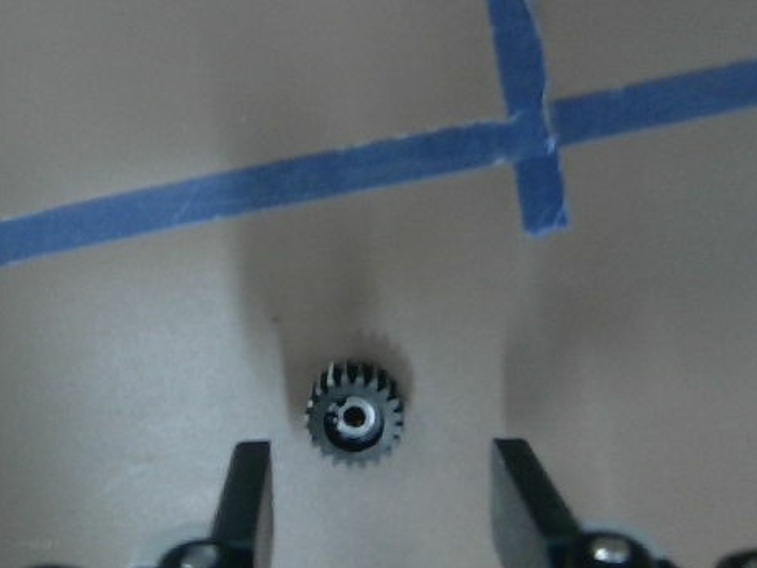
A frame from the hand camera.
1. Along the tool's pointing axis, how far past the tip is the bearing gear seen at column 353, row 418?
Roughly 1.0 cm
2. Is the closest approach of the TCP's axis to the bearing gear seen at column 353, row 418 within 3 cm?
Yes
